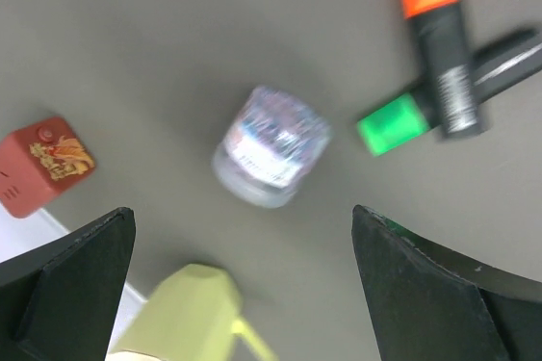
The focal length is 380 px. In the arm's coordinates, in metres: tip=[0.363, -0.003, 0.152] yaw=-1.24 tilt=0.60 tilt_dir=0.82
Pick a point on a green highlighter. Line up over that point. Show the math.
Green highlighter: pixel (396, 124)
Going straight down, the gripper lands at: (283, 157)
Error right in the image ≈ 0.061 m
Error up in the image ≈ 0.014 m
Image right, in the arm's axes = (cos(yaw), sin(yaw)) = (cos(-1.24), sin(-1.24)) = (0.325, -0.946)
Image up, in the arm's axes = (-sin(yaw), cos(yaw)) = (0.946, 0.325)
Move = error right × image right + error up × image up = 0.061 × (0.325, -0.946) + 0.014 × (0.946, 0.325) = (0.033, -0.053) m
New position = tip + move = (0.363, -0.003) + (0.033, -0.053) = (0.396, -0.056) m
Distance to move = √(0.033² + (-0.053)²) = 0.062 m
Already lined up (within 0.02 m)? 0.062 ≥ 0.02, so no
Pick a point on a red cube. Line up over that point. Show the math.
Red cube: pixel (35, 165)
Going straight down, the gripper lands at: (283, 157)
Error right in the image ≈ -0.184 m
Error up in the image ≈ -0.021 m
Image right, in the arm's axes = (cos(yaw), sin(yaw)) = (cos(-1.24), sin(-1.24)) = (0.325, -0.946)
Image up, in the arm's axes = (-sin(yaw), cos(yaw)) = (0.946, 0.325)
Move = error right × image right + error up × image up = -0.184 × (0.325, -0.946) + (-0.021) × (0.946, 0.325) = (-0.080, 0.167) m
New position = tip + move = (0.363, -0.003) + (-0.080, 0.167) = (0.283, 0.164) m
Distance to move = √((-0.080)² + 0.167²) = 0.185 m
Already lined up (within 0.02 m)? 0.185 ≥ 0.02, so no
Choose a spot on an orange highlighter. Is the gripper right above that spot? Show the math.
Orange highlighter: pixel (436, 23)
Going straight down, the gripper lands at: (283, 157)
Error right in the image ≈ 0.074 m
Error up in the image ≈ 0.072 m
Image right, in the arm's axes = (cos(yaw), sin(yaw)) = (cos(-1.24), sin(-1.24)) = (0.325, -0.946)
Image up, in the arm's axes = (-sin(yaw), cos(yaw)) = (0.946, 0.325)
Move = error right × image right + error up × image up = 0.074 × (0.325, -0.946) + 0.072 × (0.946, 0.325) = (0.092, -0.047) m
New position = tip + move = (0.363, -0.003) + (0.092, -0.047) = (0.455, -0.050) m
Distance to move = √(0.092² + (-0.047)²) = 0.103 m
Lined up (within 0.02 m)? 0.103 ≥ 0.02, so no
